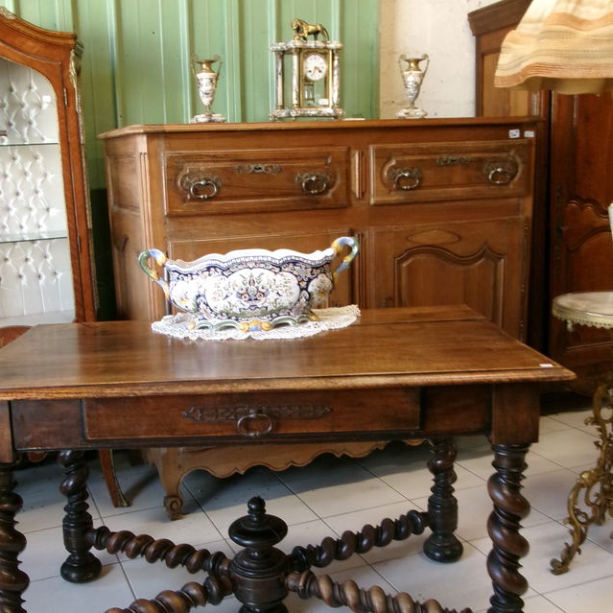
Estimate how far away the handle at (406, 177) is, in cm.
263.4
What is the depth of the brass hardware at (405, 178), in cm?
263.4
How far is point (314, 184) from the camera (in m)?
2.517
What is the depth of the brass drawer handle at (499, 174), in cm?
274.2
